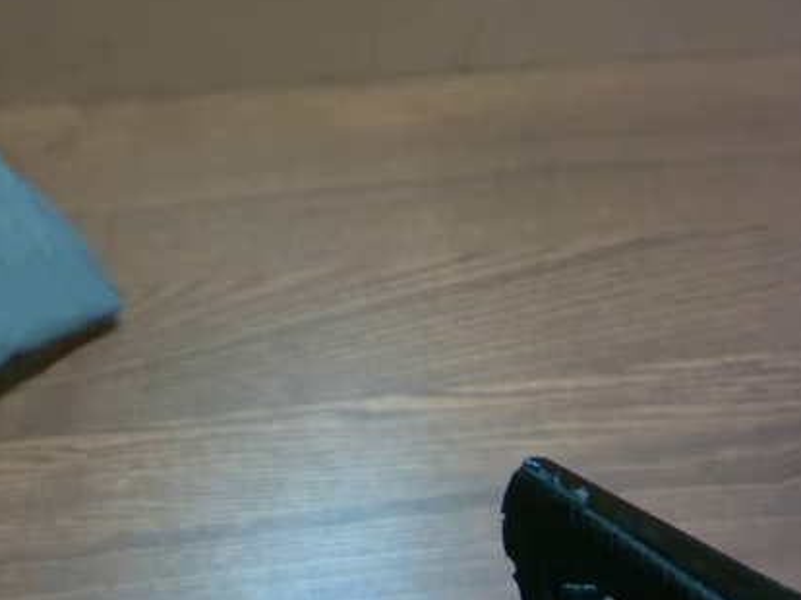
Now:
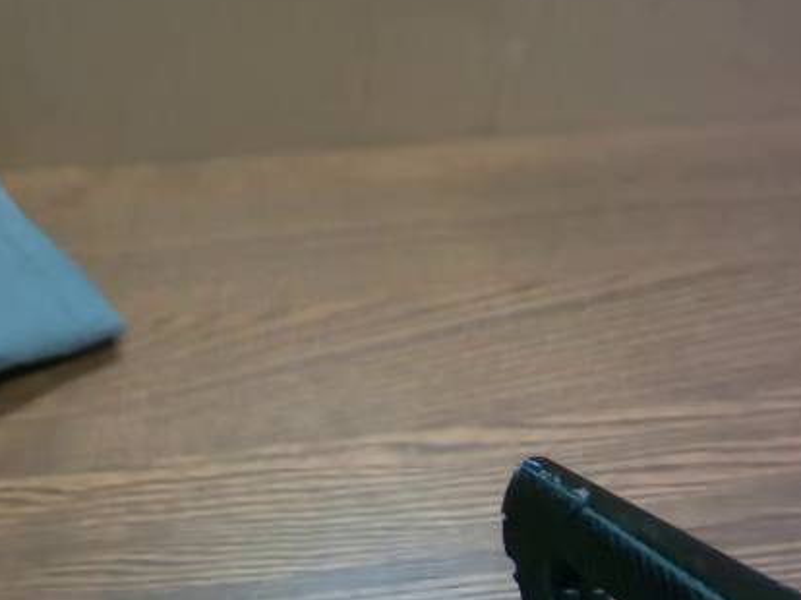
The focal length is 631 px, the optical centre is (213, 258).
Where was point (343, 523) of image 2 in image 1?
[294, 477]
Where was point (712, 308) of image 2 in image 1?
[621, 282]
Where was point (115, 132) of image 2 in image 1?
[102, 71]
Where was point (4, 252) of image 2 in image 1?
[15, 243]
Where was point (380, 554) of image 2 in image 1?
[319, 502]
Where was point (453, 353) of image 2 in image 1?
[397, 324]
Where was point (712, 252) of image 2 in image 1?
[637, 222]
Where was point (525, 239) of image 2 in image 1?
[477, 202]
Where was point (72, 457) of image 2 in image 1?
[84, 419]
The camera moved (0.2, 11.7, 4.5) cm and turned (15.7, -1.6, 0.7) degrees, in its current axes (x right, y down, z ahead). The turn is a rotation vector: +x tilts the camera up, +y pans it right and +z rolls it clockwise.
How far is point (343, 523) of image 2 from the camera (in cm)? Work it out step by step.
Match in image 1: (294, 477)
Lens distortion: small
Corrected for the turn = (294, 477) rotated by (-15.7, 1.6, -0.7) degrees = (330, 697)
Disparity in y = 697 - 523 = 174 px
Pixels from centre = 697 - 258 = 439 px
Depth = (focal length · move down - pixels from centre · move ahead) / disparity = (631 · 11.7 - 439 · 4.5) / 174 = (7382.7 - 1975.5) / 174 = 5407.2 / 174 = 31.1 cm
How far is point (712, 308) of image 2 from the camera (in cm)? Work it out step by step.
Match in image 1: (621, 282)
Lens distortion: too large to triangulate
Depth ≈ 43.0 cm
